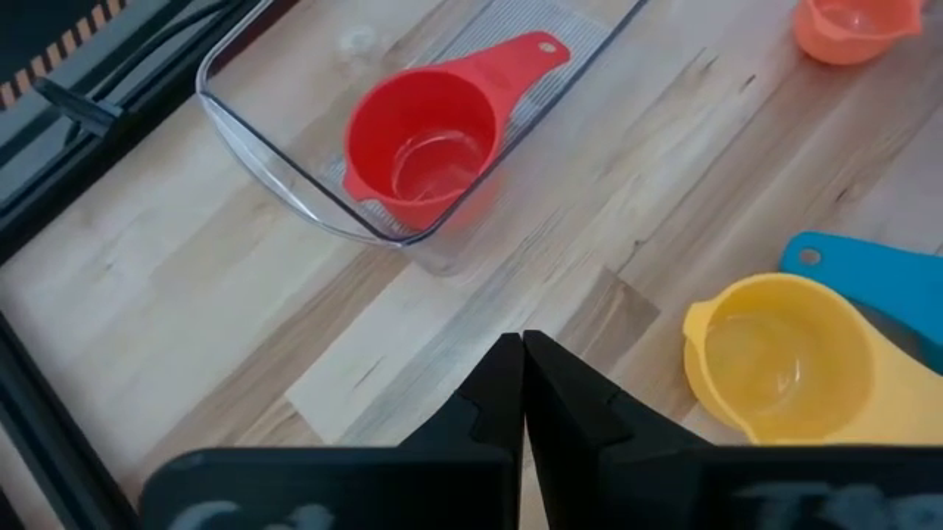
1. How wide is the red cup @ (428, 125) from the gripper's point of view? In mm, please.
73 millimeters
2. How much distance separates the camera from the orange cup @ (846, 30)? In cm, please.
27.2 centimeters
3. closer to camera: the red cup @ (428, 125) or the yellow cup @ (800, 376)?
the yellow cup
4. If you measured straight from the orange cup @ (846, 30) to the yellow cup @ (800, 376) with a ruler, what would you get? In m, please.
0.200 meters
